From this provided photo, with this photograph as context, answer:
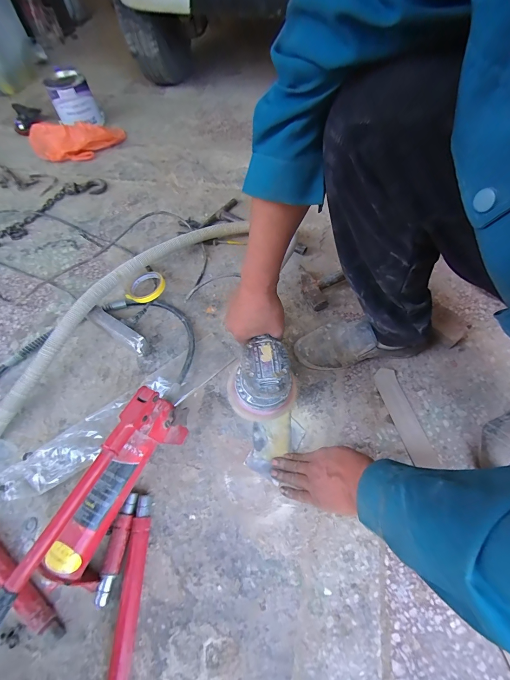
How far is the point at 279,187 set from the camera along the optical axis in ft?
1.143

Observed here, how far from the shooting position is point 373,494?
1.144 ft

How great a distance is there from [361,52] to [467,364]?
62.9 cm

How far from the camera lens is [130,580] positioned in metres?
0.445

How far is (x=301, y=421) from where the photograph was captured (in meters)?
0.582

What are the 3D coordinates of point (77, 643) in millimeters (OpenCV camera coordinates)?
(-265, 454, 432)

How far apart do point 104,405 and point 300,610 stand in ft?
1.637

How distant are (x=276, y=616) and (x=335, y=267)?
731 millimetres

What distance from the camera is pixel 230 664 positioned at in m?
0.419

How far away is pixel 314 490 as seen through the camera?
1.471 feet

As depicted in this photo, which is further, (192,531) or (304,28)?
(192,531)

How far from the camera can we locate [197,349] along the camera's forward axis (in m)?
0.659

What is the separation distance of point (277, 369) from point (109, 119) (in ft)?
4.560

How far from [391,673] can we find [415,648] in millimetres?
49

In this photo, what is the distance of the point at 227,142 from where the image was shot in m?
1.112

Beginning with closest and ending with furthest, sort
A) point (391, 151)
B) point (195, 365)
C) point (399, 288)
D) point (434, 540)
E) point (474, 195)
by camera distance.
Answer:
point (474, 195) → point (434, 540) → point (391, 151) → point (399, 288) → point (195, 365)

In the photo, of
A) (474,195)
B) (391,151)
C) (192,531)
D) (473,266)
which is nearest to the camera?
(474,195)

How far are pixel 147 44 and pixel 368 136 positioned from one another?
1.369m

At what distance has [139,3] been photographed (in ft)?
3.300

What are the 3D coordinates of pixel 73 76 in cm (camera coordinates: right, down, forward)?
(-71.0, -103.2, 113.3)

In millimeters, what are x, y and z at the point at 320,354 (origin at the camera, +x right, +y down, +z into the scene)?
(139, 30, 612)

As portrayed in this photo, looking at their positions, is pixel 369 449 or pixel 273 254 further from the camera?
pixel 369 449

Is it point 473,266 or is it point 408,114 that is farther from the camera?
point 473,266
